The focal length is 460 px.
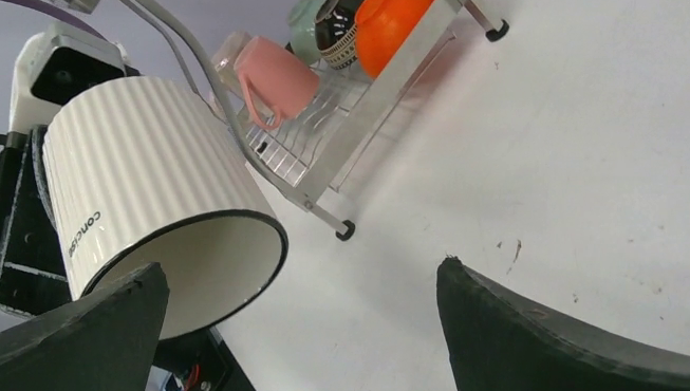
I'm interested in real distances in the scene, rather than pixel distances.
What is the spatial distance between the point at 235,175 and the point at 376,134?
399mm

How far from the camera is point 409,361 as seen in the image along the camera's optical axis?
35.4 cm

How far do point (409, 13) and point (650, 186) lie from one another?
28.5 cm

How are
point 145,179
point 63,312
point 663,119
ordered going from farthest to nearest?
point 663,119, point 145,179, point 63,312

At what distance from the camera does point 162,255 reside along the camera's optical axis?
205mm

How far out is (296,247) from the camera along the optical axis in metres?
0.561

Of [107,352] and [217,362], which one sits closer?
[107,352]

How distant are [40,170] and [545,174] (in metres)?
0.339

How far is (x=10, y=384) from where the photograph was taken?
64 mm

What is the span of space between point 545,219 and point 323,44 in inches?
15.43

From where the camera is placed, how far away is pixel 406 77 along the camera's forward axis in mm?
478

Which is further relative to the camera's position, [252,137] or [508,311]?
[252,137]

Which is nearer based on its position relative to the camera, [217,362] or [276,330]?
[276,330]

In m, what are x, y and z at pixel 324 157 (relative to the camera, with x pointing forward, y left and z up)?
(0.474, 0.022, 0.038)

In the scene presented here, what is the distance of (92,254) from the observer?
146 millimetres

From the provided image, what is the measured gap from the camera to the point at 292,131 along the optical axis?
0.753 m

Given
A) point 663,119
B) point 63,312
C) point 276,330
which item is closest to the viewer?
point 63,312

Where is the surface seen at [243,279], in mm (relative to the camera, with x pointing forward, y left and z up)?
(211, 48, -40)

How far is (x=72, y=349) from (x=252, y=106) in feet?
1.843

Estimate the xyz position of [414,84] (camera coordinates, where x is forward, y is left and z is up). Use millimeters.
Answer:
(563, -82, 133)

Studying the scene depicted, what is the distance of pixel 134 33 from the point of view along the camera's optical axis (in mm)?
767

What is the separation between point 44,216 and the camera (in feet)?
0.768

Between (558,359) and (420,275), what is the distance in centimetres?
31.7
